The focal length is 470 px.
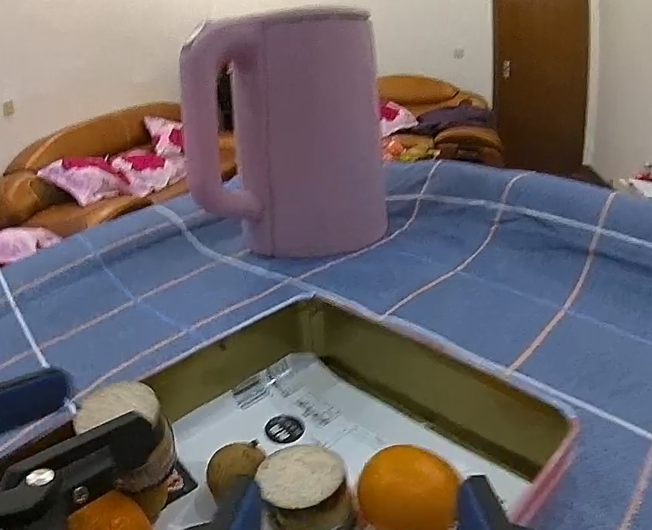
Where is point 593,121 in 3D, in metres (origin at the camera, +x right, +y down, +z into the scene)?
(2.390, -1.449, 3.690)

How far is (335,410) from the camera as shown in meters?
0.219

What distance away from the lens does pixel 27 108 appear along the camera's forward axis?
7.835 ft

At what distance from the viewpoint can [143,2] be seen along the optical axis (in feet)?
10.613

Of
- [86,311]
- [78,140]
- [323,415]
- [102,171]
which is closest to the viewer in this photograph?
[323,415]

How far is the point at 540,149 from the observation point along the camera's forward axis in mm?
3974

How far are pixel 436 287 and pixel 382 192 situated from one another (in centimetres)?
13.1

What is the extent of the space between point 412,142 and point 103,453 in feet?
10.043

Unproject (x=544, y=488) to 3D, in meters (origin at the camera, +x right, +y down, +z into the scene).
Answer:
(0.068, 0.066, 0.120)

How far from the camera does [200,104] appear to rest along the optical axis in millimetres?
328

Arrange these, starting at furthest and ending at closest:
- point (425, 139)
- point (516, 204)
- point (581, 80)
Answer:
point (581, 80)
point (425, 139)
point (516, 204)

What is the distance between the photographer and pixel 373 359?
22.4 centimetres

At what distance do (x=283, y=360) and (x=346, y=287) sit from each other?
11.2cm

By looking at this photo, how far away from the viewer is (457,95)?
145.62 inches

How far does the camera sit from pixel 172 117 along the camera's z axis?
11.120 feet

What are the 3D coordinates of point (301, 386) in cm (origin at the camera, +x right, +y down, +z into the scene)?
(-1.3, 6.2, 23.6)

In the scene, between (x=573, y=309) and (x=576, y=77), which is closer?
(x=573, y=309)

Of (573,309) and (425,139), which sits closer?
(573,309)

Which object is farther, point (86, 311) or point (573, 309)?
point (86, 311)

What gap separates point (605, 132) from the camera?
338.4 cm

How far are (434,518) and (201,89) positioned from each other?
1.030 ft

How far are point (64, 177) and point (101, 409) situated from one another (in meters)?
2.373

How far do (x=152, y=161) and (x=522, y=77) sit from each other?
3.174 m
